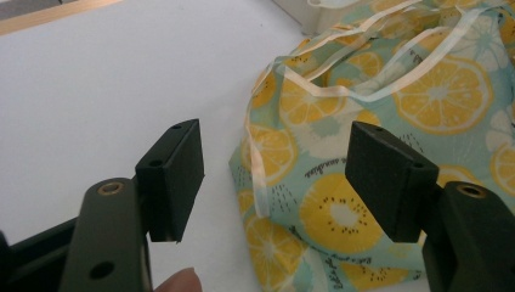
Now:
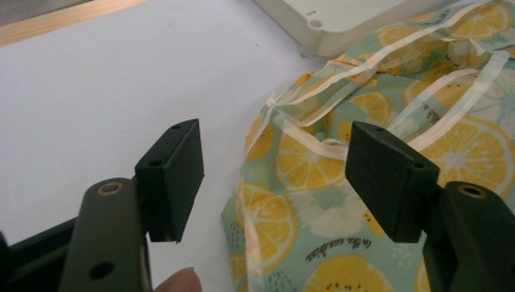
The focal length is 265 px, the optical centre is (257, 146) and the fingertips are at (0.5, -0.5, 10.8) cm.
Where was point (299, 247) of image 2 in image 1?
[299, 167]
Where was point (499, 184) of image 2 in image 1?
[476, 109]
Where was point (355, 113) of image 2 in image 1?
[350, 71]
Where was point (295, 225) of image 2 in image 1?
[295, 151]
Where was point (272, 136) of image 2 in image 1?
[274, 85]
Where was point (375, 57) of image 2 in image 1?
[368, 22]
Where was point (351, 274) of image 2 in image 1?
[345, 189]
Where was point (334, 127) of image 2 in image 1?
[331, 82]
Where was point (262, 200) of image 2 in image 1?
[267, 134]
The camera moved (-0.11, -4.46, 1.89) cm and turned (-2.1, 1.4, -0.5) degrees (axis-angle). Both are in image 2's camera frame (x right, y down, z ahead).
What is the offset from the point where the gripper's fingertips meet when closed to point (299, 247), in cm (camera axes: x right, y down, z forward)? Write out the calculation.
Same point in image 1: (299, 167)
Lens distortion: small
Without the rotation = (299, 167) rotated by (2.1, -1.4, 0.5) degrees = (292, 158)
Disparity in y = 158 - 247 = -89 px
Pixels from centre = 158 - 146 = 12 px
Depth = (focal length * move down - pixels from centre * move ahead) / disparity = (265 * (-4.46) - 12 * 1.89) / (-89) = (-1181.9 - 22.68) / (-89) = -1204.58 / (-89) = 13.5 cm
Right of the camera = (x - centre x) * depth / focal length = (299 - 257) * 13.5 / 265 = 2.1 cm
Down from the camera = (y - centre y) * depth / focal length = (247 - 146) * 13.5 / 265 = 5.1 cm
Offset = (right, down, depth) - fingertips = (2.1, 5.1, 13.5) - (0.5, -0.5, 10.8) = (1.6, 5.6, 2.7) cm
Between the fingers? no
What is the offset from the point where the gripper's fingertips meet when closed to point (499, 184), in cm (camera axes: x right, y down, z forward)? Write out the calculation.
Same point in image 1: (476, 109)
Lens distortion: small
Without the rotation = (476, 109) rotated by (2.1, -1.4, 0.5) degrees = (467, 102)
Disparity in y = 102 - 184 = -82 px
Pixels from centre = 102 - 146 = -44 px
Depth = (focal length * move down - pixels from centre * move ahead) / disparity = (265 * (-4.46) - (-44) * 1.89) / (-82) = (-1181.9 - (-83.16)) / (-82) = -1098.74 / (-82) = 13.4 cm
Right of the camera ≈ 12.4 cm
Down from the camera ≈ 1.9 cm
Offset = (right, down, depth) - fingertips = (12.4, 1.9, 13.4) - (0.5, -0.5, 10.8) = (11.9, 2.4, 2.6) cm
Between the fingers? no
